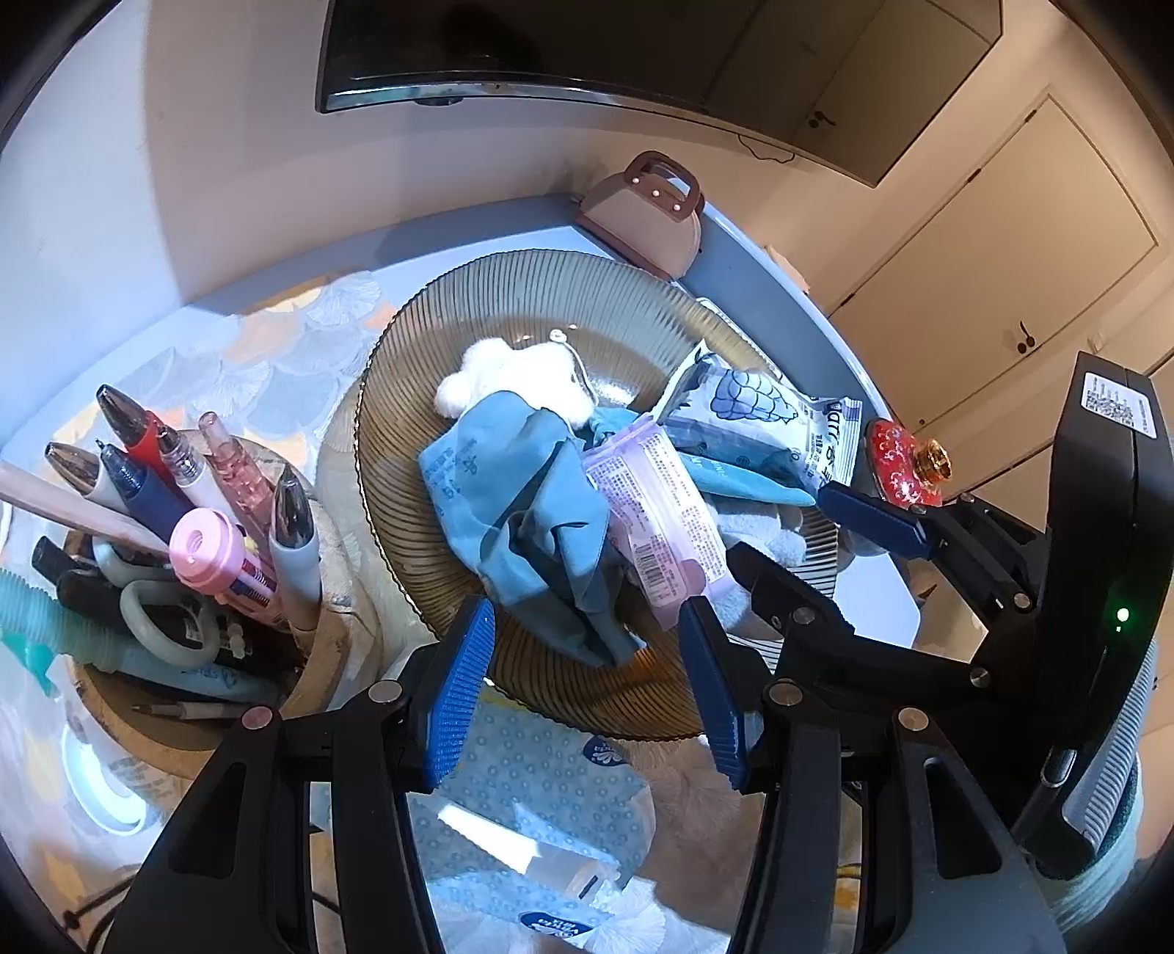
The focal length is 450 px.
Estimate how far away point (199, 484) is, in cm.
7.8
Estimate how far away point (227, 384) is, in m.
0.208
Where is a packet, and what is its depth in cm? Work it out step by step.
Position in the image: (662, 525)
Endpoints: (615, 546), (700, 495)
Apparent size = √((700 − 615)² + (546 − 495)²) = 99 px
Real size ≈ 4.3 cm
Depth = focal length × real size ÷ apparent size = 450 × 4.3 ÷ 99 = 19.5 cm
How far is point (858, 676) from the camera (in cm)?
10.5
